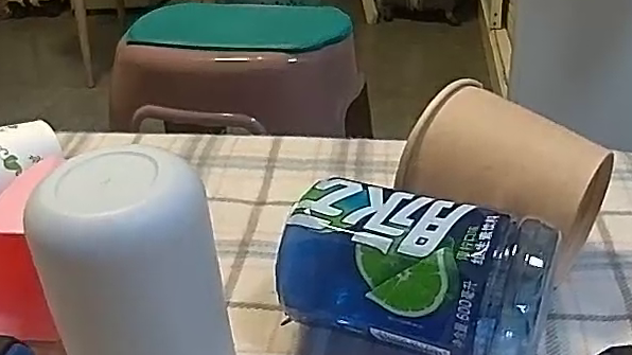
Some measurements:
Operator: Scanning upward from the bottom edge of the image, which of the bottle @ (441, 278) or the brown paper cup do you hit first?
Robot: the bottle
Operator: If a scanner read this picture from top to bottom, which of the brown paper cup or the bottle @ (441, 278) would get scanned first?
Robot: the brown paper cup
